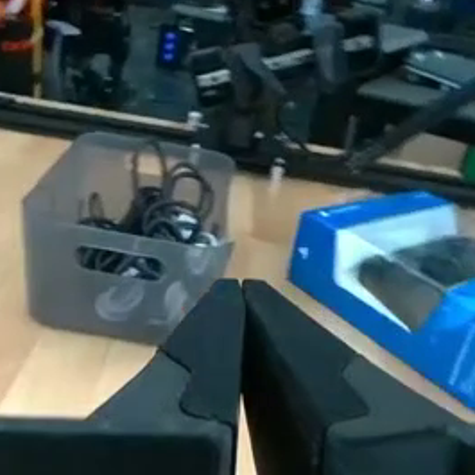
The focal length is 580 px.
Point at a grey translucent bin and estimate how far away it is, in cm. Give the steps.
Position in the image: (86, 300)
Endpoints: (24, 220), (231, 255)
Size in the image = sqrt((231 - 24)^2 + (255 - 220)^2) = 210 px
Actual size ≈ 13.2 cm
Distance = focal length * actual size / size in the image = 580 * 13.2 / 210 = 36.5 cm
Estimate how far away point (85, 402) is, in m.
0.333
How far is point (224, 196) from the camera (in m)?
0.501
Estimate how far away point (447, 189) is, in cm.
78.5
